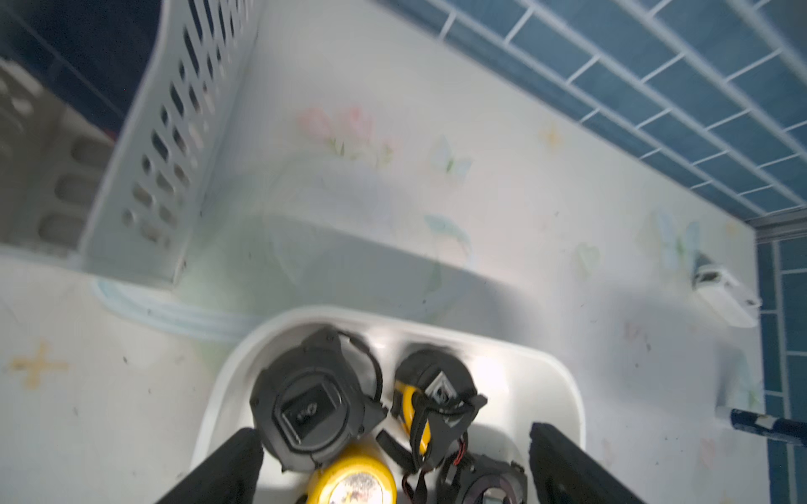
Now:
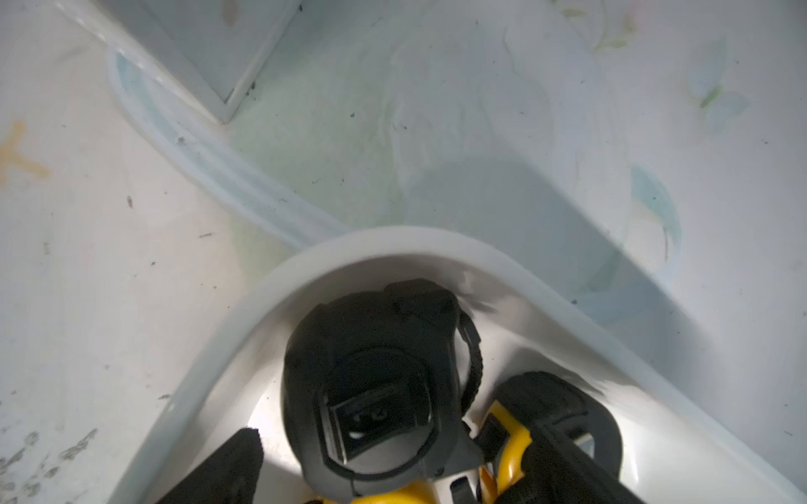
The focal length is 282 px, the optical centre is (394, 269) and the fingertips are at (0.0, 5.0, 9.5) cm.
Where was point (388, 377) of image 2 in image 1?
[310, 387]
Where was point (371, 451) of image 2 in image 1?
[314, 432]
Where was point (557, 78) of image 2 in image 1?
[361, 189]
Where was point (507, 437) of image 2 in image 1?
[402, 396]
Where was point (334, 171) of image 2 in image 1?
[249, 289]
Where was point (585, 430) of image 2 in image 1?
[439, 371]
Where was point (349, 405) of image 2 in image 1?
[292, 410]
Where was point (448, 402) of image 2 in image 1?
[348, 386]
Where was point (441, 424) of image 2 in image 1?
[349, 400]
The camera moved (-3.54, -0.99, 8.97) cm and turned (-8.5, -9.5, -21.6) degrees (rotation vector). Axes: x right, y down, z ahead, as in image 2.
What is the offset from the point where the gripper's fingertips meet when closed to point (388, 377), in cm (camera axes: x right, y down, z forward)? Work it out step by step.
In image 1: (310, 387)
Lens distortion: small, but non-square pixels can throw off triangulation
Estimated depth: about 8.6 cm
Right of the camera: about -0.2 cm
Down from the camera: about 3.0 cm
From the fingertips = (right, down, depth) - fingertips = (-0.2, 3.0, 8.6) - (0.0, 5.0, 9.5) = (-0.2, -2.0, -0.9) cm
Between the fingers? no
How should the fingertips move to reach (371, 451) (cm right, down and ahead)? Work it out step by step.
In image 1: (314, 432)
Lens distortion: small
With the camera's turn undone = (314, 432) rotated by (8.5, 9.5, 21.6) degrees = (324, 348)
Parallax in y = 348 - 451 = -103 px
Pixels from centre = 348 - 269 = 79 px
Depth = (focal length * move down - pixels from centre * move ahead) / parallax = (282 * (-0.99) - 79 * 8.97) / (-103) = (-279.18 - 708.63) / (-103) = -987.81 / (-103) = 9.6 cm
Right of the camera: about -0.8 cm
Down from the camera: about 5.8 cm
From the fingertips = (right, down, depth) - fingertips = (-0.8, 5.8, 9.6) - (0.0, 5.0, 9.5) = (-0.8, 0.8, 0.1) cm
Between the fingers? yes
